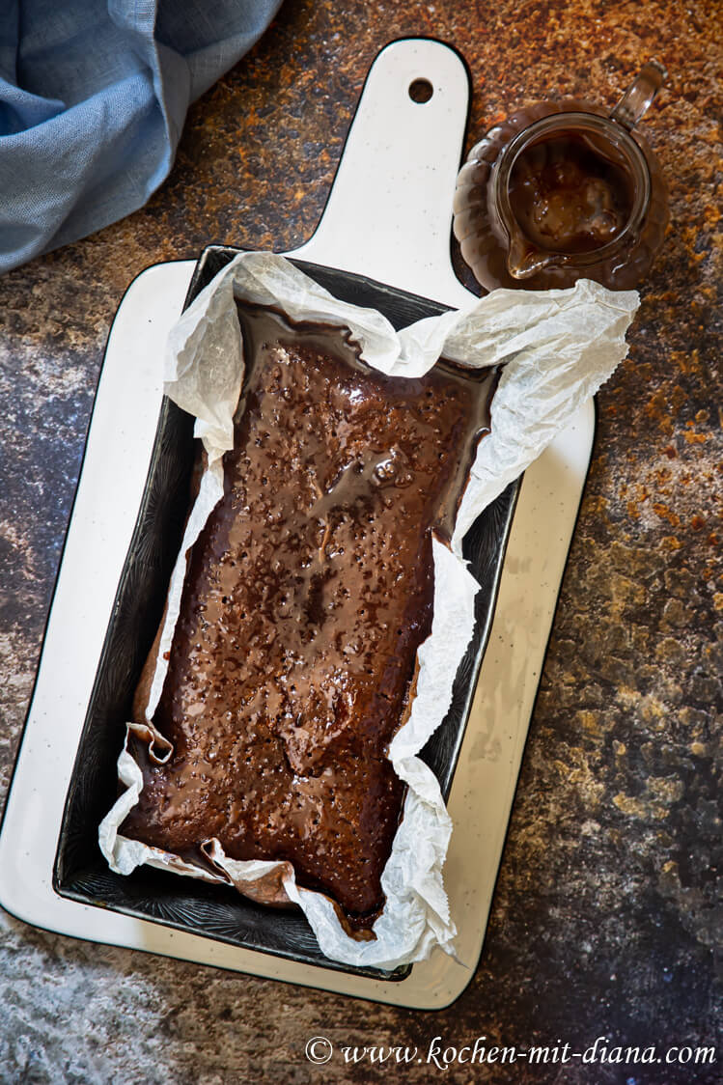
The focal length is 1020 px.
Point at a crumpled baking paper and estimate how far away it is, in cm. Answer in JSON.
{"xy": [522, 427], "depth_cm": 39.4}
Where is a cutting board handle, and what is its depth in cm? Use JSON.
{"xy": [401, 175], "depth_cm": 42.0}
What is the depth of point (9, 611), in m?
0.445
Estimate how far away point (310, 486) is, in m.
0.394
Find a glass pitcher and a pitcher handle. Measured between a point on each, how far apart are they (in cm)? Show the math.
Glass pitcher: pixel (565, 195), depth ≈ 40.1 cm
Pitcher handle: pixel (639, 95), depth ≈ 39.1 cm
Gap in the image plane ≈ 4.4 cm
Depth gap = 40.1 - 39.1 = 1.0 cm
Straight-line distance = sqrt(gap in the image plane^2 + depth gap^2) = sqrt(4.4^2 + 1.0^2) = 4.5 cm
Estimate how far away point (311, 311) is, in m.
0.389
